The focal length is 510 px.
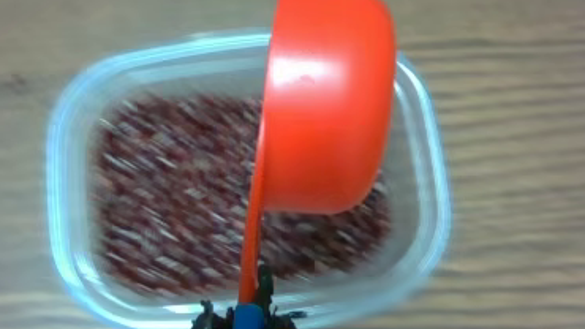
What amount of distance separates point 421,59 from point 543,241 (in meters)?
0.12

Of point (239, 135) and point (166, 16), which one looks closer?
point (239, 135)

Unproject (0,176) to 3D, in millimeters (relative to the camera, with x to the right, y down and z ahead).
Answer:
(-158, 6, 268)

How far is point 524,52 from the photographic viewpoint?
0.996ft

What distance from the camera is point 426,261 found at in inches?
8.05

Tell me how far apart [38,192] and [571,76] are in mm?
306

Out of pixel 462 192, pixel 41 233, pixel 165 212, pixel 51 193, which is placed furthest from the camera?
pixel 462 192

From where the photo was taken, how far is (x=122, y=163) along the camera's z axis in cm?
23.0

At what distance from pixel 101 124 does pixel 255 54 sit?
0.242 feet

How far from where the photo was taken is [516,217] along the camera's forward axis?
0.29 meters

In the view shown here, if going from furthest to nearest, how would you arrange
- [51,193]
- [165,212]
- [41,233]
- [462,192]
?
[462,192] → [41,233] → [165,212] → [51,193]

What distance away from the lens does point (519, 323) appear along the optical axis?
276 mm

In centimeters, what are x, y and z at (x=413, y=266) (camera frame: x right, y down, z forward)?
(4.7, 4.0, 20.5)

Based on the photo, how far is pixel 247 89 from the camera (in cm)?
24.3

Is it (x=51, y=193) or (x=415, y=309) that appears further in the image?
(x=415, y=309)

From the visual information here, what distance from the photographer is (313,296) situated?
204mm

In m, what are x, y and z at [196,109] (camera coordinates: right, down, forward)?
(-0.046, -0.026, 0.245)

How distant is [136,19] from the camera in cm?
29.0

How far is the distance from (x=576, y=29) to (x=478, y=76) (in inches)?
2.68

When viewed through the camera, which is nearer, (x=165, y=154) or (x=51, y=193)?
(x=51, y=193)

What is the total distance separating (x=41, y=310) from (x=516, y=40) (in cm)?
30.2

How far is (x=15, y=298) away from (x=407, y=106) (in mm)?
217

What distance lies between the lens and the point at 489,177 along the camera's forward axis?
0.29 m
